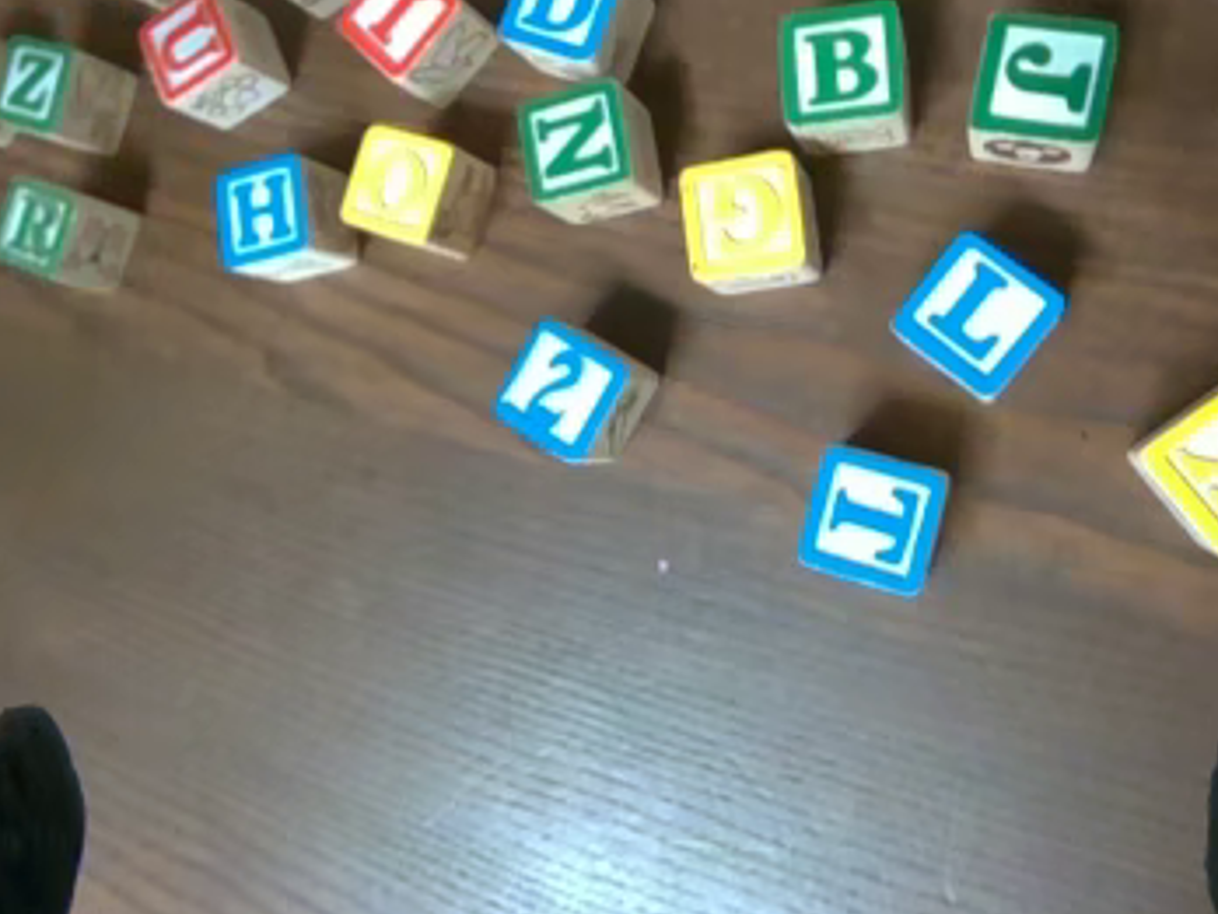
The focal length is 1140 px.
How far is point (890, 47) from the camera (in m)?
0.283
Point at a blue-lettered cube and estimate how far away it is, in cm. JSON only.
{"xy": [978, 320], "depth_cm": 27.1}
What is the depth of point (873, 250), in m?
0.310
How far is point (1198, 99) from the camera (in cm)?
28.7
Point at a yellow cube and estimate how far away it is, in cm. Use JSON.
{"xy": [750, 215], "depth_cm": 29.1}
